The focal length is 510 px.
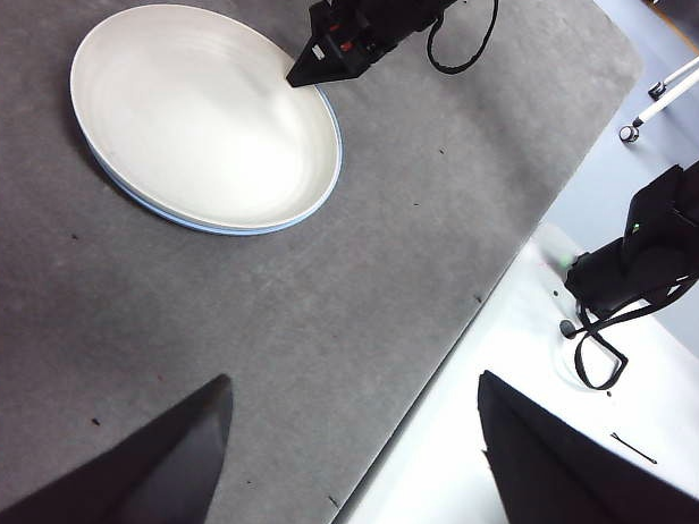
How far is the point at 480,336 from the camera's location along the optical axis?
0.459m

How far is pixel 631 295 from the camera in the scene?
477mm

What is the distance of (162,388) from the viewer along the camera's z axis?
331 millimetres

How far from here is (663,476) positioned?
48.1 centimetres

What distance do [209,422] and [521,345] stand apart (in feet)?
1.365

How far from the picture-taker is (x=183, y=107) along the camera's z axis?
1.374ft

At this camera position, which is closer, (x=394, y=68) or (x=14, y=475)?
(x=14, y=475)

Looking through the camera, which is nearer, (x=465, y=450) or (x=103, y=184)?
(x=103, y=184)

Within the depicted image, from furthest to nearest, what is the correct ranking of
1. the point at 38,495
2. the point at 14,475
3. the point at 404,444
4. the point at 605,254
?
the point at 605,254 → the point at 404,444 → the point at 14,475 → the point at 38,495

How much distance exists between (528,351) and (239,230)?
28.3 centimetres

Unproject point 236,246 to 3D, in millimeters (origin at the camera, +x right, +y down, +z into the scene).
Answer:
(-86, -12, 395)

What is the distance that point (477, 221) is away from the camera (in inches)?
20.26

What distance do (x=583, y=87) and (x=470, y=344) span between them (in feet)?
1.499

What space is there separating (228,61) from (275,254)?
0.603 ft

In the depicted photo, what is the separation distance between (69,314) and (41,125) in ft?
0.468

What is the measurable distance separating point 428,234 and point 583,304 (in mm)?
183

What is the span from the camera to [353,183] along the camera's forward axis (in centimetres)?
47.0

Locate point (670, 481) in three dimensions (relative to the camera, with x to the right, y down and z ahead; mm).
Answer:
(302, 208, 482)

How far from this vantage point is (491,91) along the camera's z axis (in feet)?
2.016

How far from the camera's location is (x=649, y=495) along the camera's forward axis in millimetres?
71

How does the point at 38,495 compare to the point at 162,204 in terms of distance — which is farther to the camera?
the point at 162,204

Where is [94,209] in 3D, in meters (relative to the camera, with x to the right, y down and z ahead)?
(-0.175, -0.036, 0.359)

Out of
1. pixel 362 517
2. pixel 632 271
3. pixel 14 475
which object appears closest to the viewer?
pixel 14 475
